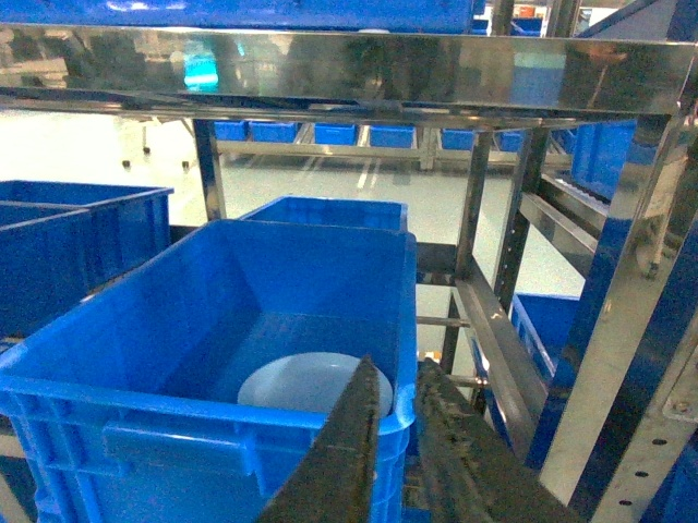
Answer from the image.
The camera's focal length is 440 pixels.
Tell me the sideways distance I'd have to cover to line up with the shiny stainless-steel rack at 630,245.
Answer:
Maybe 17.5 cm right.
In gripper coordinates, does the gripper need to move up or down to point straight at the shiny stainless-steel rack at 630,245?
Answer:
Go down.
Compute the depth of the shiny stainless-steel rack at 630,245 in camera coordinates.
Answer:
29.2 cm or so.
